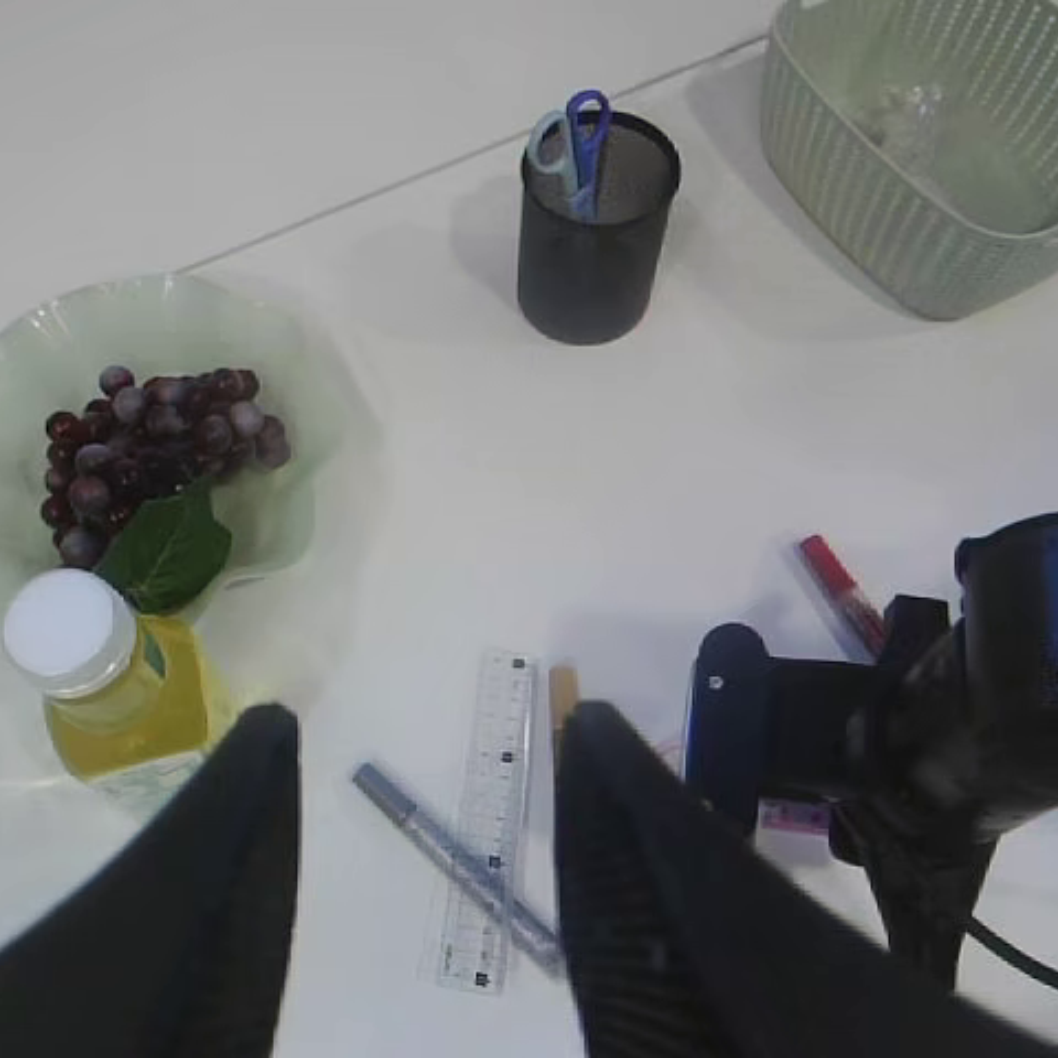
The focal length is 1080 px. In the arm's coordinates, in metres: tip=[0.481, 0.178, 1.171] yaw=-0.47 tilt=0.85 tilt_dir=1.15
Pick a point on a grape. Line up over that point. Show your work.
Grape: at (155, 424)
Spot straight below the gripper: (465, 989)
Error right in the image ≈ -0.149 m
Error up in the image ≈ 0.249 m
Image right, in the arm's axes = (cos(yaw), sin(yaw)) = (cos(-0.47), sin(-0.47)) = (0.892, -0.453)
Image up, in the arm's axes = (-sin(yaw), cos(yaw)) = (0.453, 0.892)
Move = error right × image right + error up × image up = -0.149 × (0.892, -0.453) + 0.249 × (0.453, 0.892) = (-0.020, 0.290) m
Goal = tip + move = (0.481, 0.178) + (-0.020, 0.290) = (0.461, 0.468) m
Distance to move = √((-0.020)² + 0.290²) = 0.291 m
Lined up to begin with (within 0.02 m)? 0.291 ≥ 0.02, so no
